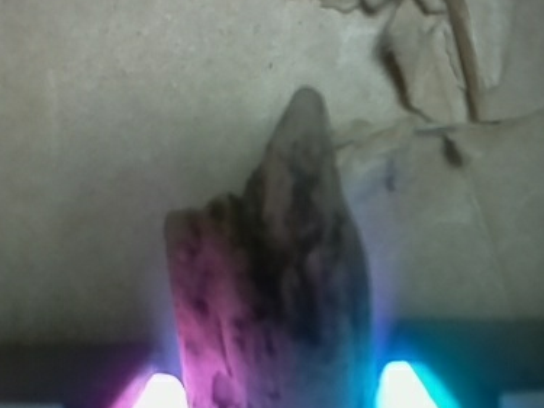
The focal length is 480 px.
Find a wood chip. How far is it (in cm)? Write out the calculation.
Location: (273, 325)
Edges: (176, 329), (370, 314)
Span in pixels = √((370 - 176)² + (329 - 314)²) = 195 px
Physical span ≈ 2.5 cm
Distance = focal length · physical span / span in pixels = 480 · 2.5 / 195 = 6.2 cm
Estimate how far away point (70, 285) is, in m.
0.06
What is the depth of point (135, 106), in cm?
5.9
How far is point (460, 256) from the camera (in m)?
0.06
